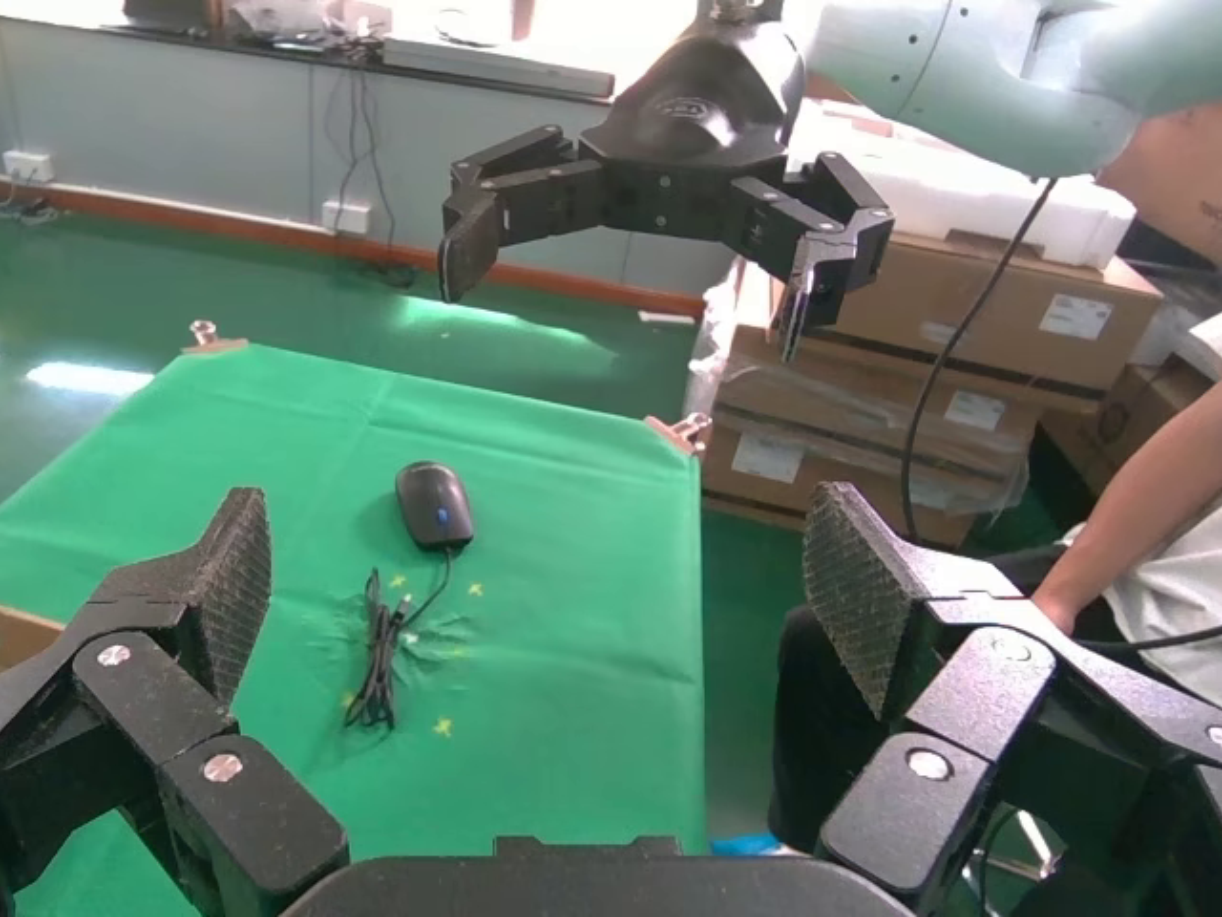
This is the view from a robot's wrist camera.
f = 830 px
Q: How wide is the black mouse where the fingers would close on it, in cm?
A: 5.7
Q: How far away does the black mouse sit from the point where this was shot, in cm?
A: 70.7
